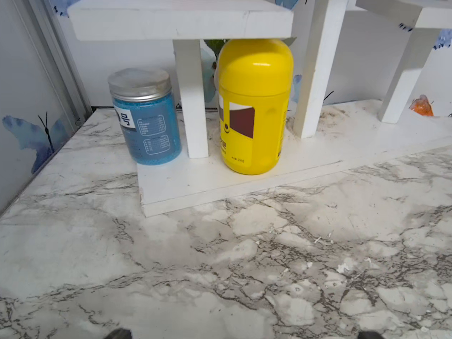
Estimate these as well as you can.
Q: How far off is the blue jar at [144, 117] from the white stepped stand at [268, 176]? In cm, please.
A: About 14.5 cm.
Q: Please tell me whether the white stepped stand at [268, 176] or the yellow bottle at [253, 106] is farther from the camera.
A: The white stepped stand.
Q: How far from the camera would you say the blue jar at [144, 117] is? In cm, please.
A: About 24.4 cm.
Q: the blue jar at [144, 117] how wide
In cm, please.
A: About 5.9 cm.
